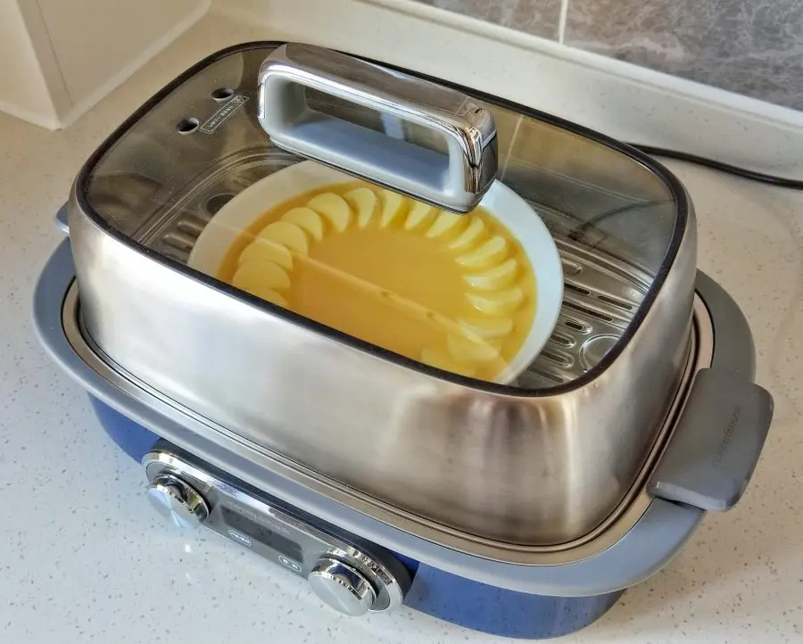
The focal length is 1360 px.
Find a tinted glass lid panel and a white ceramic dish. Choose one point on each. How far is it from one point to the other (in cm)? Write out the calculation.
Tinted glass lid panel: at (396, 239), depth ~ 75.8 cm
White ceramic dish: at (490, 202), depth ~ 78.3 cm
Gap across the image ~ 5.9 cm
Depth gap = 78.3 - 75.8 = 2.5 cm
Total distance = sqrt(gap across the image**2 + depth gap**2) = sqrt(5.9**2 + 2.5**2) = 6.4 cm
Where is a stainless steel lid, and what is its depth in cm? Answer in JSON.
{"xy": [368, 386], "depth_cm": 68.7}
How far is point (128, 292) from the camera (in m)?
0.738
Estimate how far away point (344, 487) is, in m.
0.723
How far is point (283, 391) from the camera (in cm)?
71.1
